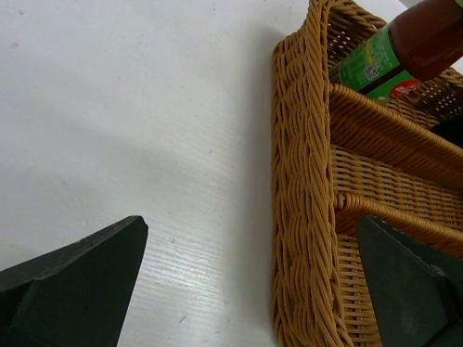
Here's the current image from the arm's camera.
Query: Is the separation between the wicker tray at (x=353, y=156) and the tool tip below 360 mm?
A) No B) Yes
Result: B)
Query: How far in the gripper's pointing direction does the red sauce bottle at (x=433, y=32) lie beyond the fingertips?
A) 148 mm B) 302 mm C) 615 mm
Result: A)
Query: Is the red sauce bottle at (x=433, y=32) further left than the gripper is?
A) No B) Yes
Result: A)
